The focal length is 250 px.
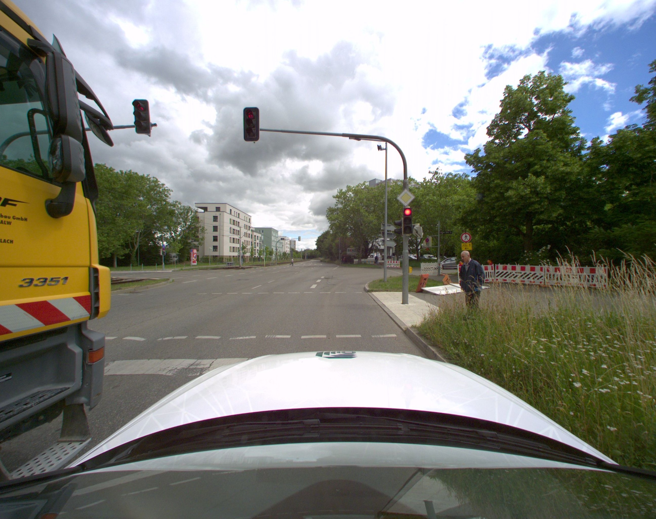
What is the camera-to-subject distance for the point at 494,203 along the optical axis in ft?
47.8

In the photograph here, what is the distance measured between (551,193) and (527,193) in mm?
4667

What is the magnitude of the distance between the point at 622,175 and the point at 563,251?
5.65 metres

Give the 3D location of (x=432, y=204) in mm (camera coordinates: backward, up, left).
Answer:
(-36371, 7748, -14841)

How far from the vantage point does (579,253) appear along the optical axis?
1233 cm

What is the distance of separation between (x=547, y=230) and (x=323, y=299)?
16.9 meters

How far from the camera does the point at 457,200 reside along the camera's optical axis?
19.3m

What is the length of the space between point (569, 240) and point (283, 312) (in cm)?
1704

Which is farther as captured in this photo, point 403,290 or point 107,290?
point 403,290

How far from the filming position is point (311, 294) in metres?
10.5

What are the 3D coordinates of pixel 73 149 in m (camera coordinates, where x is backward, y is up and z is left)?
(-1.36, 0.59, 1.44)

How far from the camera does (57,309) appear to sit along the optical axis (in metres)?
1.48

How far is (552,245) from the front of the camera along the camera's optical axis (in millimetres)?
15276

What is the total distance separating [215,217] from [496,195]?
7268cm

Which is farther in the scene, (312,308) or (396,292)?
(396,292)

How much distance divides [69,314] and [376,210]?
45.0 metres

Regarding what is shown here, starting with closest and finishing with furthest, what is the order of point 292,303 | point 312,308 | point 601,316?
1. point 601,316
2. point 312,308
3. point 292,303

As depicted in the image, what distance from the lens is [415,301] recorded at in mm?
8284

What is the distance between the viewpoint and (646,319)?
2.94 meters

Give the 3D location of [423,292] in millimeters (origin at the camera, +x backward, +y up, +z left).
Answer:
(-10587, -1465, -3913)

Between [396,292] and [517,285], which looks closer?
[517,285]

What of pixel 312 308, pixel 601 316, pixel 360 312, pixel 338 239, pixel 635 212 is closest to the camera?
pixel 601 316

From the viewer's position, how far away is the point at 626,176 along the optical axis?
10.8 metres
